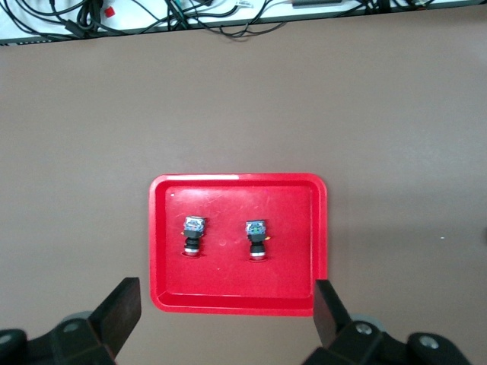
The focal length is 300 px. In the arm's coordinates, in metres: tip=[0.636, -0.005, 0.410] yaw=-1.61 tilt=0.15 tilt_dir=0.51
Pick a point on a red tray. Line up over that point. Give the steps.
Red tray: pixel (237, 300)
Where the gripper would land: (257, 227)
Gap right in the picture ≈ -0.042 m
Gap up in the picture ≈ -0.143 m
Picture right, in the arm's axes = (cos(yaw), sin(yaw)) = (cos(-1.61), sin(-1.61)) = (-0.039, -0.999)
Picture up, in the arm's axes = (-sin(yaw), cos(yaw)) = (0.999, -0.039)
Move = gap right × picture right + gap up × picture up = -0.042 × (-0.039, -0.999) + (-0.143) × (0.999, -0.039) = (-0.141, 0.048) m
Goal = tip + move = (0.636, -0.005) + (-0.141, 0.048) = (0.495, 0.043) m
Distance to move = √((-0.141)² + 0.048²) = 0.149 m
Lined up already (within 0.02 m)? 0.149 ≥ 0.02, so no
